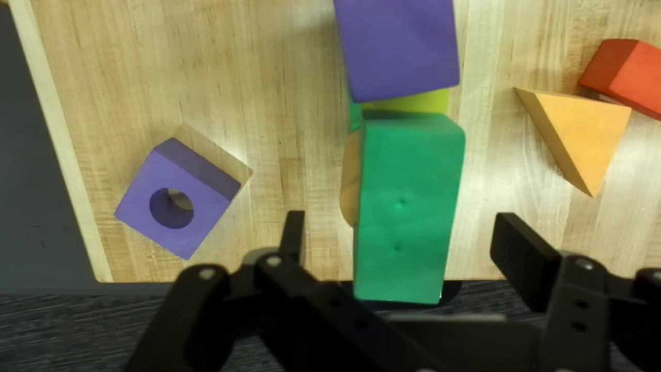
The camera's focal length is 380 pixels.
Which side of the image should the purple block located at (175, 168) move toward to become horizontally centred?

right

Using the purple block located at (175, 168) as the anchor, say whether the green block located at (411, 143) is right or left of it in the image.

right

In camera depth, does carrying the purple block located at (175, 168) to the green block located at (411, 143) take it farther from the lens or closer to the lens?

closer

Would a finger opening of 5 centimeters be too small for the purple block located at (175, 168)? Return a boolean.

true

